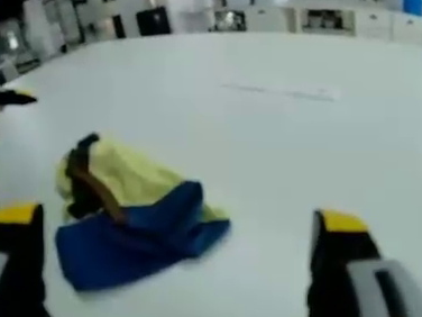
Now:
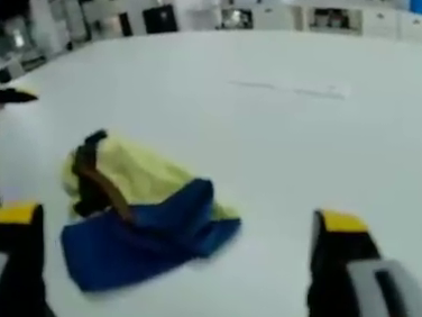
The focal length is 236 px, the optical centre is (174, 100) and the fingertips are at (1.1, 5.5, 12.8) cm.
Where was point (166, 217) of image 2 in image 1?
[157, 219]
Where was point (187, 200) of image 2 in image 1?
[177, 202]
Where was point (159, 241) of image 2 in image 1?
[151, 242]
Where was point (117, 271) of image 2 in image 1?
[110, 271]
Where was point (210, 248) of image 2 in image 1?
[200, 249]
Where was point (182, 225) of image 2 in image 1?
[172, 226]
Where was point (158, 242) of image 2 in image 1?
[150, 243]
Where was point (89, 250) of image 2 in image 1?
[82, 251]
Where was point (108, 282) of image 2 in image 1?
[102, 282]
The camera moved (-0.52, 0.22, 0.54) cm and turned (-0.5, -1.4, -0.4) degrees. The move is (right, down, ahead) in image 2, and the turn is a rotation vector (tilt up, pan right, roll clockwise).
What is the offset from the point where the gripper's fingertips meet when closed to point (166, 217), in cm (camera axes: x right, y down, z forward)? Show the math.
Same point in image 1: (157, 219)
Lens distortion: too large to triangulate
Estimated depth ≈ 23.3 cm
Right of the camera ≈ -0.8 cm
Down from the camera ≈ 12.7 cm
Offset = (right, down, depth) - fingertips = (-0.8, 12.7, 23.3) - (1.1, 5.5, 12.8) = (-1.9, 7.2, 10.5) cm
If I closed now, would that point be between the fingertips? no
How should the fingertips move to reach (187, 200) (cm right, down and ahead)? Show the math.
Same point in image 1: (177, 202)
Lens distortion: small
With the camera's turn undone = (177, 202) rotated by (0.5, 1.4, 0.4) degrees = (182, 200)
Shift in x = 182 - 187 = -5 px, too small to triangulate
Estimated depth ≈ 24.2 cm
Right of the camera ≈ 1.5 cm
Down from the camera ≈ 11.0 cm
Offset = (right, down, depth) - fingertips = (1.5, 11.0, 24.2) - (1.1, 5.5, 12.8) = (0.4, 5.5, 11.4) cm
If I closed now, would that point be between the fingertips? no
